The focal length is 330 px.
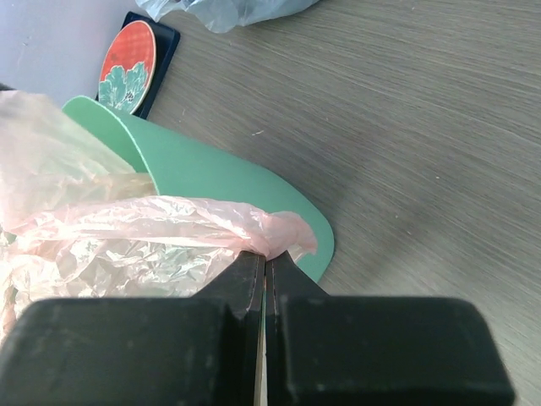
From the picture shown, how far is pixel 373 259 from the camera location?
371mm

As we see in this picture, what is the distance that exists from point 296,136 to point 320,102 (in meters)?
0.054

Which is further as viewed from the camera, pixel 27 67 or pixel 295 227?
pixel 27 67

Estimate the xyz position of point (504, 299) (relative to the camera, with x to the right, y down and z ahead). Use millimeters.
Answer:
(211, 87, 297)

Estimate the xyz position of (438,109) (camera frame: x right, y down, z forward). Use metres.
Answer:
(0.176, -0.098, 0.348)

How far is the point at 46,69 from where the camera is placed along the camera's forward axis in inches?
27.31

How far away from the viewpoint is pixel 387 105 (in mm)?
381

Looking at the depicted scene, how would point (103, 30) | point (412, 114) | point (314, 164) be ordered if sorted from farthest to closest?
point (103, 30) → point (314, 164) → point (412, 114)

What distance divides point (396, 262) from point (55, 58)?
0.776 meters

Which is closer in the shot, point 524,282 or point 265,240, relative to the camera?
point 265,240

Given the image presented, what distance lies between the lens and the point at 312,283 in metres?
0.091

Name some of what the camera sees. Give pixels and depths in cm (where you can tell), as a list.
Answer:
- bin (220,182)
- bag (127,228): 16.3 cm

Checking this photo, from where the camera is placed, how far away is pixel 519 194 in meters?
0.299

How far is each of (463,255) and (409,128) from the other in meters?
0.145

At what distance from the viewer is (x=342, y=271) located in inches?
15.34

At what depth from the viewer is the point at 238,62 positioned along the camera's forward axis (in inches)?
20.90

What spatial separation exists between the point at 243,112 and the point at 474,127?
314mm

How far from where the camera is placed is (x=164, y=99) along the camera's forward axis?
641 millimetres
